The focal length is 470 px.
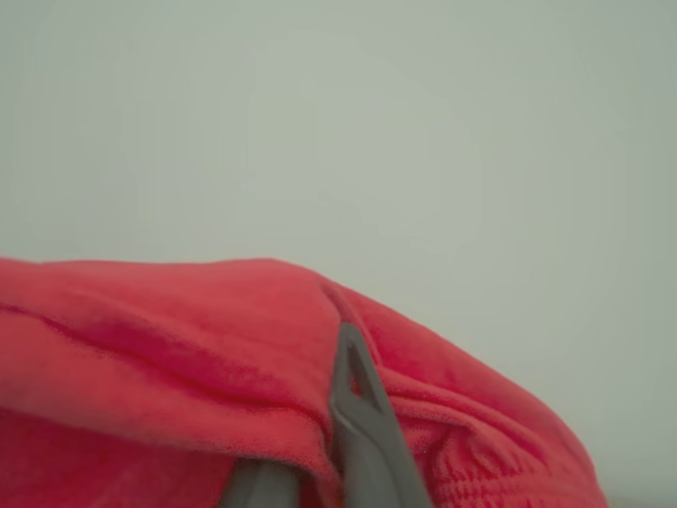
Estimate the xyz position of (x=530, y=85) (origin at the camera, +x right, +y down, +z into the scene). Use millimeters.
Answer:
(195, -172, 506)

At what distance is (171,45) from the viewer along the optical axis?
0.567 m

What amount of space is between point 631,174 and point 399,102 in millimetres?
256

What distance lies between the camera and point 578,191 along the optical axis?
524 millimetres

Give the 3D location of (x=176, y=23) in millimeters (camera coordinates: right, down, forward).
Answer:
(-190, -268, 560)

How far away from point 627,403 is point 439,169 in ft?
1.210

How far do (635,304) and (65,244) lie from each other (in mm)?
752

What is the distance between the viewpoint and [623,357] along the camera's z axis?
22.00 inches

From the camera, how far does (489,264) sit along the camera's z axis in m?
0.563

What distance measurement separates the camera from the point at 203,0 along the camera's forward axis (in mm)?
547

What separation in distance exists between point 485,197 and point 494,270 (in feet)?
0.285

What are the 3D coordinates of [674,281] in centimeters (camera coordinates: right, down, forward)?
(37.0, 3.1, 52.7)

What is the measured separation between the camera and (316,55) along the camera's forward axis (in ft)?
1.770

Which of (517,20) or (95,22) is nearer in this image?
(517,20)

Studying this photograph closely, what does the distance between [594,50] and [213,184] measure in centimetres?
44.2

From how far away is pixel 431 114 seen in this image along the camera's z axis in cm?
53.2

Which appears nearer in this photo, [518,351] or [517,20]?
[517,20]

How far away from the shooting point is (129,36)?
573 mm

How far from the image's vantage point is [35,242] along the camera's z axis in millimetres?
677

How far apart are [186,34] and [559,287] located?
20.63 inches

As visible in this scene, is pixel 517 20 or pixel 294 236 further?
pixel 294 236
